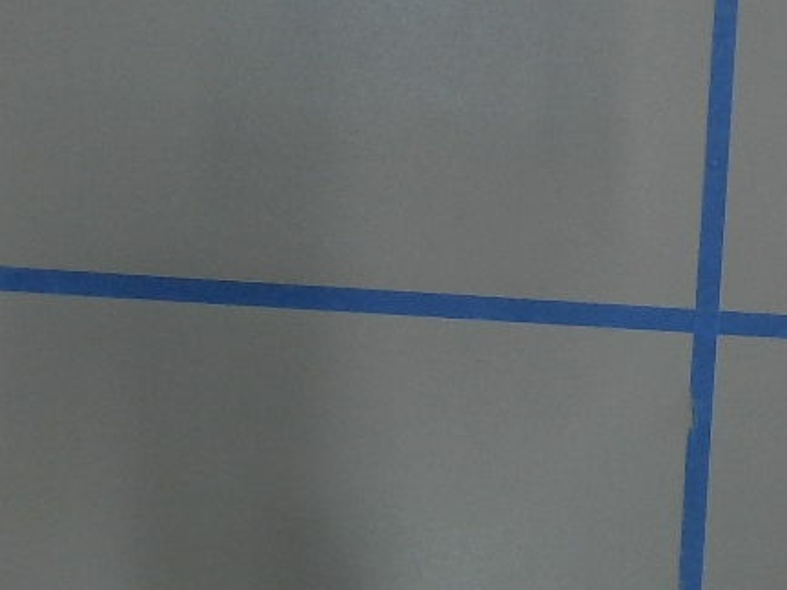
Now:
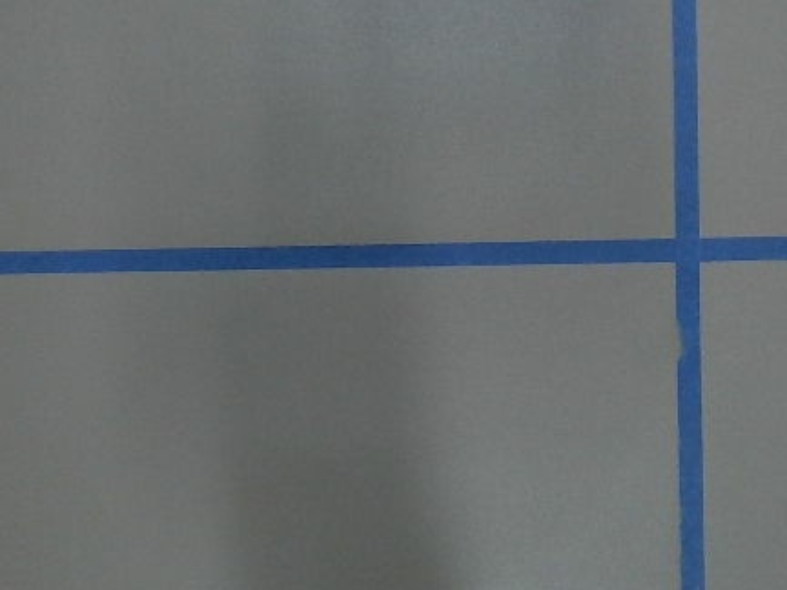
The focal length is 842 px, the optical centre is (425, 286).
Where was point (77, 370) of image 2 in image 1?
[60, 400]
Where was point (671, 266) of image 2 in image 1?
[687, 337]
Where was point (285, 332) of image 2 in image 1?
[289, 375]
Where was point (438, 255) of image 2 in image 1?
[455, 307]
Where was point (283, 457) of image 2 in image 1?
[277, 506]
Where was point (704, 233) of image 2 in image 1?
[724, 307]
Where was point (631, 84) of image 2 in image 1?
[663, 150]
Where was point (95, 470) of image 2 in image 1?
[72, 508]
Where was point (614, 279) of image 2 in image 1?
[631, 345]
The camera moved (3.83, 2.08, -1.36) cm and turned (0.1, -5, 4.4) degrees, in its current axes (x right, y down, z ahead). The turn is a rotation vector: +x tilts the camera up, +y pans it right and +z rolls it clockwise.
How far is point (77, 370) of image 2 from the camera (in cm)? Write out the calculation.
Match in image 1: (60, 400)
Lens distortion: small
Without the rotation = (60, 400) rotated by (-0.1, 5, -4.4) degrees = (154, 422)
Shift in x = 154 - 77 = 77 px
Pixels from centre = 154 - 425 = -271 px
Depth = (focal length * move right - pixels from centre * move ahead) / shift = (842 * 3.83 - (-271) * (-1.36)) / 77 = (3224.86 - 368.56) / 77 = 2856.3 / 77 = 37.1 cm
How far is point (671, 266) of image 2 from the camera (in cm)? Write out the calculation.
Match in image 1: (687, 337)
Lens distortion: small
Without the rotation = (687, 337) rotated by (-0.1, 5, -4.4) degrees = (773, 316)
Shift in x = 773 - 671 = 102 px
Pixels from centre = 773 - 425 = 348 px
Depth = (focal length * move right - pixels from centre * move ahead) / shift = (842 * 3.83 - 348 * (-1.36)) / 102 = (3224.86 - (-473.28)) / 102 = 3698.14 / 102 = 36.3 cm
